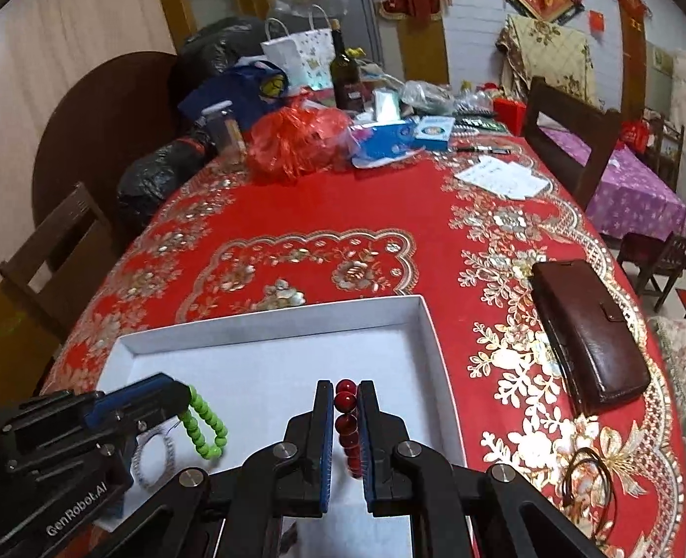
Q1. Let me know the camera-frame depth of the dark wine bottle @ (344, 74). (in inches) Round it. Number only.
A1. 27

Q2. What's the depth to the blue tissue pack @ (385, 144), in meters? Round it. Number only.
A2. 0.53

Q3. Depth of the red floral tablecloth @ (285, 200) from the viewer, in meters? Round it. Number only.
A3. 0.50

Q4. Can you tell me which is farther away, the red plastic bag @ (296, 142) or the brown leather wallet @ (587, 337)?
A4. red plastic bag

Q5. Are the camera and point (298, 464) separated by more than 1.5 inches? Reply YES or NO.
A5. YES

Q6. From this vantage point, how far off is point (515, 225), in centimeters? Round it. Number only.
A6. 36

